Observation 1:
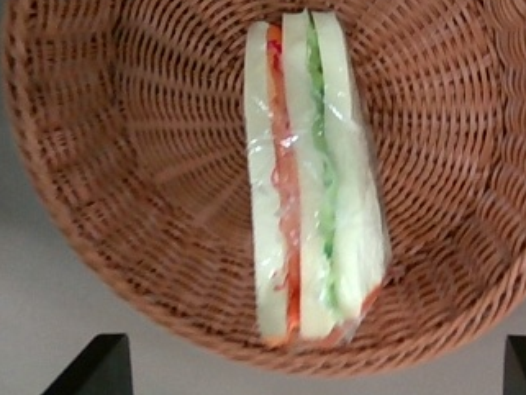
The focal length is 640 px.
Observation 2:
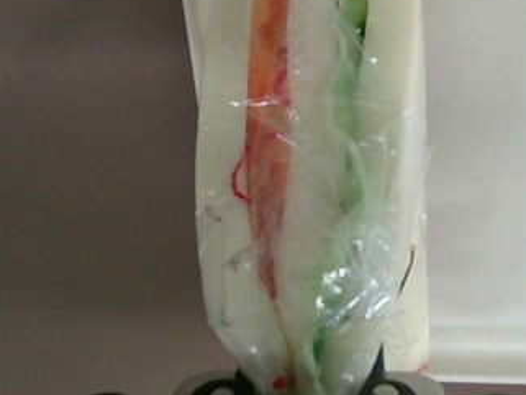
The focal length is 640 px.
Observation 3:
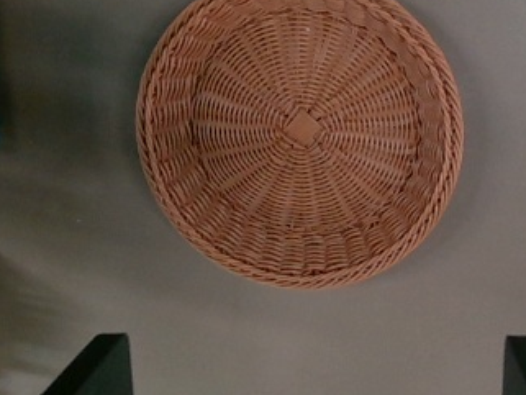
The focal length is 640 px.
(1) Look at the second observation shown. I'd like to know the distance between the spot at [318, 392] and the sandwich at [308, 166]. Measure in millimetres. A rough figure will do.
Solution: 42 millimeters
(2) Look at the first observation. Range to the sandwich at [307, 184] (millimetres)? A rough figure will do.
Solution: 274 millimeters
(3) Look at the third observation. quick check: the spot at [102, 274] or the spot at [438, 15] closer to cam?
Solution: The spot at [438, 15]
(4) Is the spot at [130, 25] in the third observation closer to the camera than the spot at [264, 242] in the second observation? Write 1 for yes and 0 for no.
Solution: 0
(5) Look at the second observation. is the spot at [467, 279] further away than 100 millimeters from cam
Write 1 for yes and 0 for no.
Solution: 1
